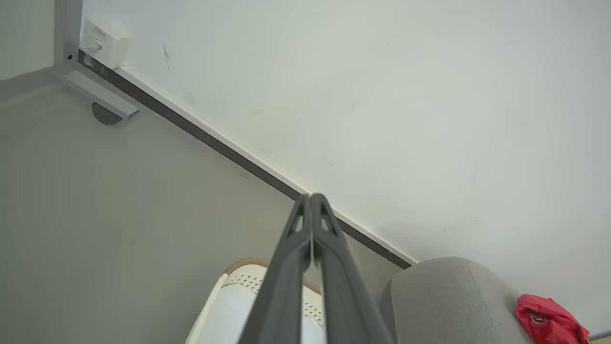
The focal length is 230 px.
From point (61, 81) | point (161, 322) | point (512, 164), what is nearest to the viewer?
point (161, 322)

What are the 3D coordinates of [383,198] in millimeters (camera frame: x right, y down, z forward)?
(256, 56, 778)

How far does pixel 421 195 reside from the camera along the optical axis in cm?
74.9

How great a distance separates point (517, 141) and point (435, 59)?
1.084ft

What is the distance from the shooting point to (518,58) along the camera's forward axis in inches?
19.42

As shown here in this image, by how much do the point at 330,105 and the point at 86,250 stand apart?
608 millimetres

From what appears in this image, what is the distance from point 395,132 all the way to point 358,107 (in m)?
0.126

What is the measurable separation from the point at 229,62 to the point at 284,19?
0.569 feet

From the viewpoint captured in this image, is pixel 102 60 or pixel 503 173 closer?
pixel 102 60

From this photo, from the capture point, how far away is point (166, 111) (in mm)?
677

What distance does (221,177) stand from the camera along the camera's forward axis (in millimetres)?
699

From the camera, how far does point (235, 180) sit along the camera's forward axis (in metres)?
0.723

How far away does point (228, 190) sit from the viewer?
68.6 cm

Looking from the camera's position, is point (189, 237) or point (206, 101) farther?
point (206, 101)

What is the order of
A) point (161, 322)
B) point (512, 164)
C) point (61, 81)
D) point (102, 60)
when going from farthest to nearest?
point (512, 164), point (102, 60), point (61, 81), point (161, 322)

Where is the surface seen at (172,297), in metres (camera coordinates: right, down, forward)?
(-0.261, 0.225, 0.443)

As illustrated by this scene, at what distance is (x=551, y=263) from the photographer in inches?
33.00

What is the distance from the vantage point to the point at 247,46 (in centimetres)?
55.9

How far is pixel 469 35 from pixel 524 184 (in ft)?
1.579

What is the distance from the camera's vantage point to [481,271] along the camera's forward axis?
563 mm

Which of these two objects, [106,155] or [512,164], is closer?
[106,155]

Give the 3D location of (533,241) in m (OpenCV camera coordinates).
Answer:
(0.807, 0.211, 0.793)

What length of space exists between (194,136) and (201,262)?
400mm
